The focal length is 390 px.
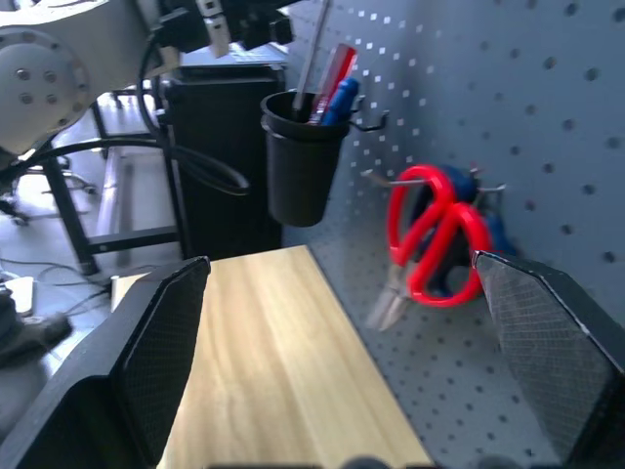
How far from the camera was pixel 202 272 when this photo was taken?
101 mm

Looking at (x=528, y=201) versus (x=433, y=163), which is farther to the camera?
(x=433, y=163)

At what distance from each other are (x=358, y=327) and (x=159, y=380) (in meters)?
0.440

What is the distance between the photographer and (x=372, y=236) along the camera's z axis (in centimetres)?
41.4

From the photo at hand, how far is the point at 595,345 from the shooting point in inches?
2.46

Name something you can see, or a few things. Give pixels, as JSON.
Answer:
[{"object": "dark cup", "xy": [302, 156]}]

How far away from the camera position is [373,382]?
432 millimetres

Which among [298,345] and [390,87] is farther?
[298,345]

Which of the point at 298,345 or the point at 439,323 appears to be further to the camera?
the point at 298,345

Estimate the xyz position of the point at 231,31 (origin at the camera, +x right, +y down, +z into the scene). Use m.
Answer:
(-0.052, -0.137, 0.256)

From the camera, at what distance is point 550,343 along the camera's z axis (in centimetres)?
7.4

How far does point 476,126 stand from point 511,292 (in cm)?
18.7

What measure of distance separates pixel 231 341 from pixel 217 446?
0.420 ft

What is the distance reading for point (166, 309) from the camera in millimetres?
76

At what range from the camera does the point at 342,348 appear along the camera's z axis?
18.50 inches

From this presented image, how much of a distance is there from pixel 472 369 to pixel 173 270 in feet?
0.910

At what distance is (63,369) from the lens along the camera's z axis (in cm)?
6.1

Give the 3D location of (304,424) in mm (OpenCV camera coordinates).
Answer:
(-4, 192, 389)
